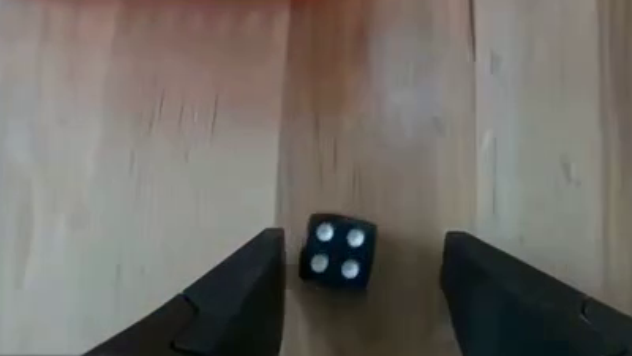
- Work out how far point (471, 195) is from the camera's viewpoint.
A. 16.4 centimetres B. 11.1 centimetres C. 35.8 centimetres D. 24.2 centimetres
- B
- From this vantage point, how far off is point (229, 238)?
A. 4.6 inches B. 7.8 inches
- A
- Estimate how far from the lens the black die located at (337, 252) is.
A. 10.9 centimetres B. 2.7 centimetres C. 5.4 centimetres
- A
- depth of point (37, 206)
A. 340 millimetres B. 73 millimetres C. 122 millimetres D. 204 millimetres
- C
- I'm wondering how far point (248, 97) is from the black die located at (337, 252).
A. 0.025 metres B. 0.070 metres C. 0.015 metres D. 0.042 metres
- D
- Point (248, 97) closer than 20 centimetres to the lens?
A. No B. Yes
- B
